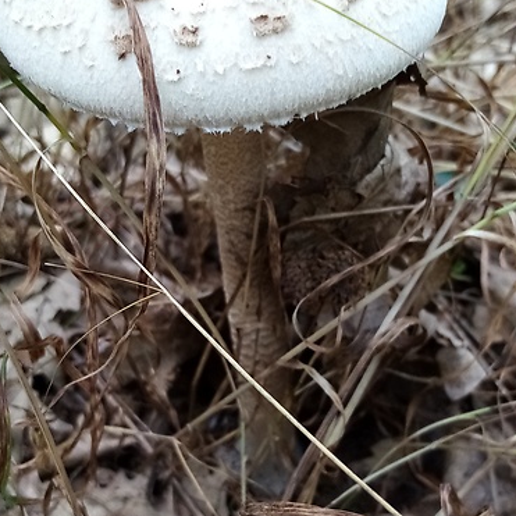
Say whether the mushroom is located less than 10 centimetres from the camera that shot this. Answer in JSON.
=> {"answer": false}
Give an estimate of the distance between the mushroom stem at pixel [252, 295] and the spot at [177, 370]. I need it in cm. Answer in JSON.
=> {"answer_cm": 4.3}
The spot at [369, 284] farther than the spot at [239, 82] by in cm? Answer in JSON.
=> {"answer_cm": 9.3}
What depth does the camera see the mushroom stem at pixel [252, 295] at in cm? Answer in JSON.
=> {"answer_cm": 31.1}
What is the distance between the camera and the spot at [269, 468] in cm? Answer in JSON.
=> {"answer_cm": 32.6}
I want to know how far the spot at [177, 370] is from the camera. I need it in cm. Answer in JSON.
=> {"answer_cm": 33.9}
